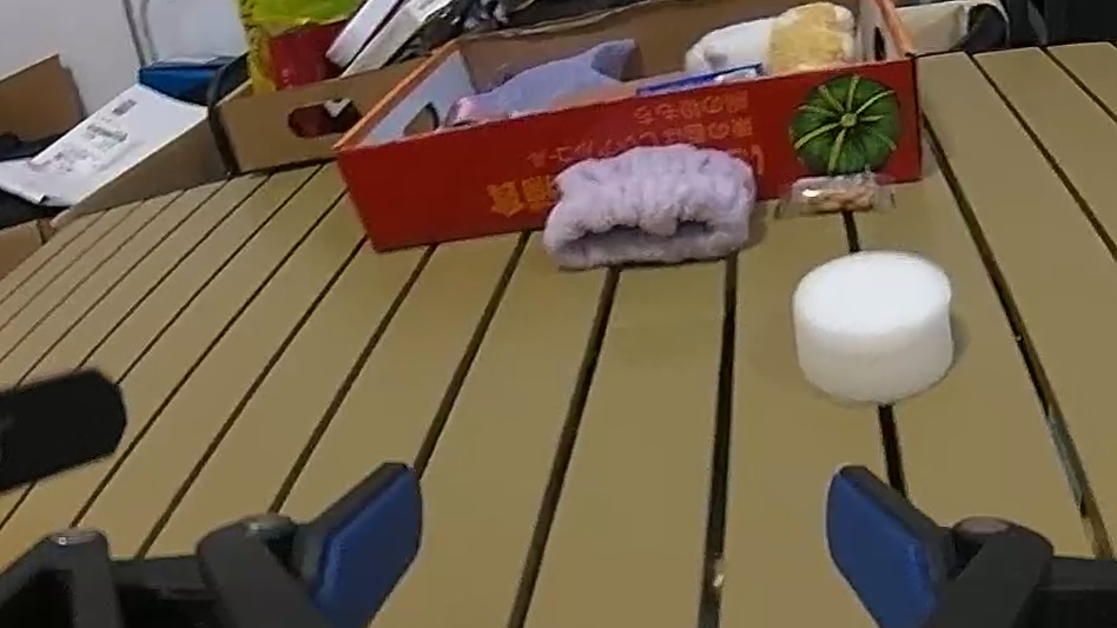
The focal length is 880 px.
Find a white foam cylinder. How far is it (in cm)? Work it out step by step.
Pixel: (874, 326)
Edges: (792, 329), (956, 329)
Apparent size = 956 - 792 = 164 px
True size ≈ 6.1 cm
Distance = focal length * true size / apparent size = 880 * 6.1 / 164 = 32.7 cm
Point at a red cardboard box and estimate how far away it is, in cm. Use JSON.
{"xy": [457, 184], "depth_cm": 49.1}
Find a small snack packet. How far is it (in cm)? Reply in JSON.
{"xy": [833, 197], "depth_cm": 43.8}
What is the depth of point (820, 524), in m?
0.266
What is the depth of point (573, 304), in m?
0.421
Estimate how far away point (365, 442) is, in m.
0.357
